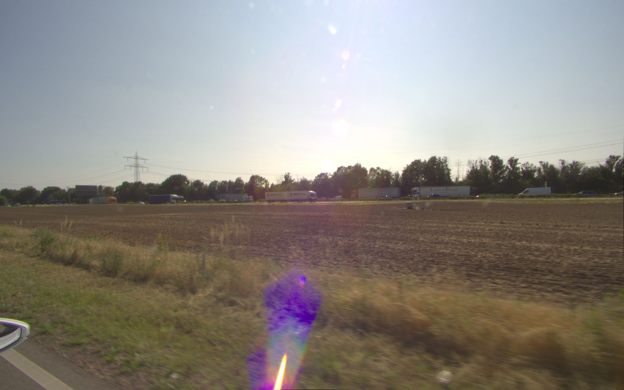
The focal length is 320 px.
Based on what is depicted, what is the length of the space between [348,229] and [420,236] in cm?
412

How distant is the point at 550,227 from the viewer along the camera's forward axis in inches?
728

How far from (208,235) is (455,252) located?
37.3ft

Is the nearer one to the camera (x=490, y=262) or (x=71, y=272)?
(x=71, y=272)

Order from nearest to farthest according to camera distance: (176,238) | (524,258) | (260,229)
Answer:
(524,258) < (176,238) < (260,229)

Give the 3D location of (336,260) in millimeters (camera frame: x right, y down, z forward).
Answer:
(708, 1662, 9303)

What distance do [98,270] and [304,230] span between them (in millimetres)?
10552

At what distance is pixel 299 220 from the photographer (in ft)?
75.0

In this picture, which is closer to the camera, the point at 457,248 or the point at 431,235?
the point at 457,248

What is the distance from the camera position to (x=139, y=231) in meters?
17.8

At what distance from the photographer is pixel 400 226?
17718mm

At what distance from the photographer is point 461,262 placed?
8.88 m

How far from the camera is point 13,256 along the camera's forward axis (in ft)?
29.7

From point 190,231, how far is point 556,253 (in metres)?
16.2

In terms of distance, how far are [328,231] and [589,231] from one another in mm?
13431

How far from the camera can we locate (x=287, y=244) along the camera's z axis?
12.4m

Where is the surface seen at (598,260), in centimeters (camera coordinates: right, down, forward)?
(786, 158, 876)

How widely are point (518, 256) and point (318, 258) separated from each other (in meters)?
5.91

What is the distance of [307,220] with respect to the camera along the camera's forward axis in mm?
22727

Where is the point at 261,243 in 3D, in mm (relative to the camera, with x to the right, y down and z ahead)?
(-2076, 1656, 13000)

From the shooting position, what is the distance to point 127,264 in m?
7.34

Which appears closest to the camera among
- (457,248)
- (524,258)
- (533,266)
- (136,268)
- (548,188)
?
(136,268)

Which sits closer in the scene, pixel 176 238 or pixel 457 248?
pixel 457 248
